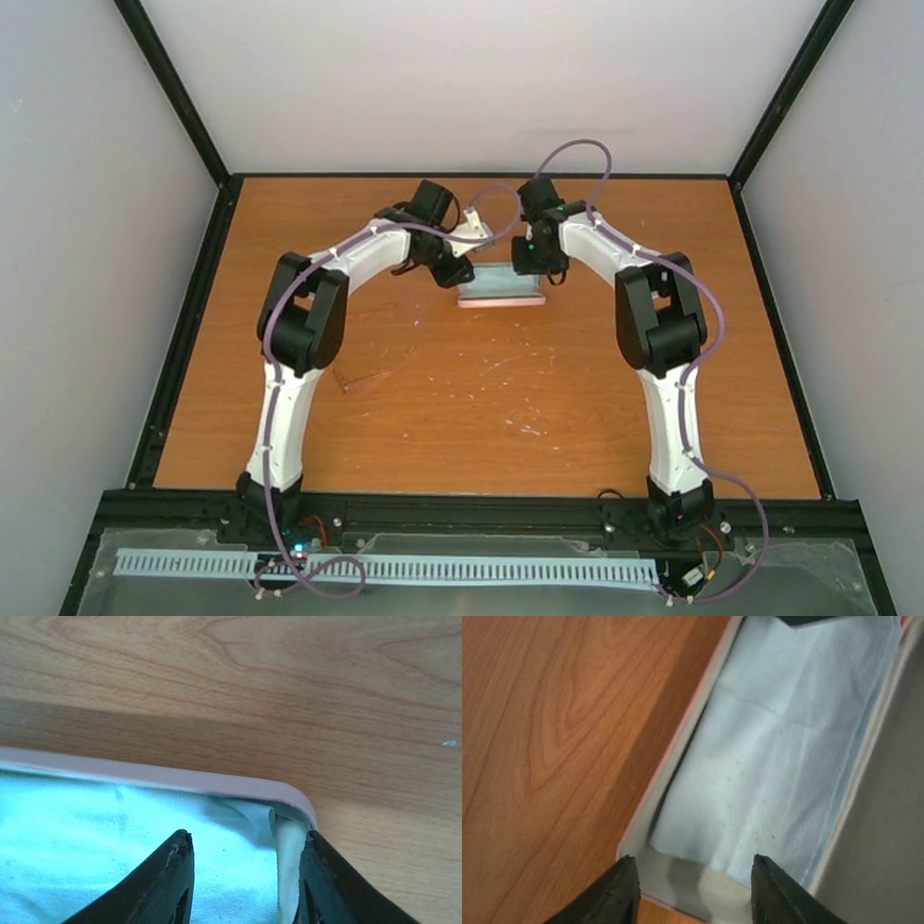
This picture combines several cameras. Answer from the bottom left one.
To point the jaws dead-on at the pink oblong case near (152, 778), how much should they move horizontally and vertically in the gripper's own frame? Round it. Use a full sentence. The in-plane displacement between the gripper axis and the pink oblong case near (152, 778) amounts to 0.04 meters to the left and 0.00 meters up.
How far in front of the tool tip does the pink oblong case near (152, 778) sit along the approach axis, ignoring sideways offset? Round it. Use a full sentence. Depth-wise, along the approach, the pink oblong case near (152, 778) lies in front of the fingers by 0.03 meters.
